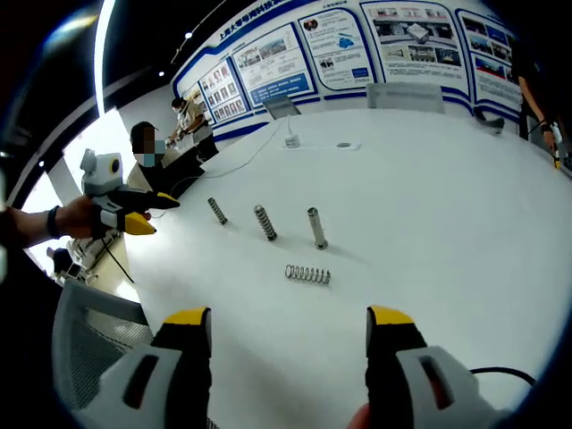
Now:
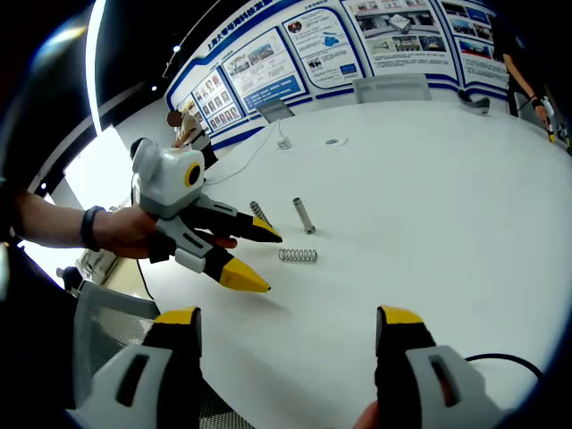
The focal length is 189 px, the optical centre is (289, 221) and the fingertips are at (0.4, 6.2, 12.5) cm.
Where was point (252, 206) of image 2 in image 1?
[257, 211]
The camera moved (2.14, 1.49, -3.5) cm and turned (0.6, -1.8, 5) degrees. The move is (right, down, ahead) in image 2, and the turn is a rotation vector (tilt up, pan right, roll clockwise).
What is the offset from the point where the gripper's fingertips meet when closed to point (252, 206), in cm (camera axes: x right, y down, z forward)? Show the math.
In image 1: (257, 211)
Lens distortion: too large to triangulate
Depth by eye ≈ 28.5 cm
Right of the camera = (x - centre x) × depth / focal length = (252 - 289) × 28.5 / 189 = -5.6 cm
Down from the camera = (y - centre y) × depth / focal length = (206 - 221) × 28.5 / 189 = -2.3 cm
Offset = (right, down, depth) - fingertips = (-5.6, -2.3, 28.5) - (0.4, 6.2, 12.5) = (-6.0, -8.5, 16.0) cm
Between the fingers? no
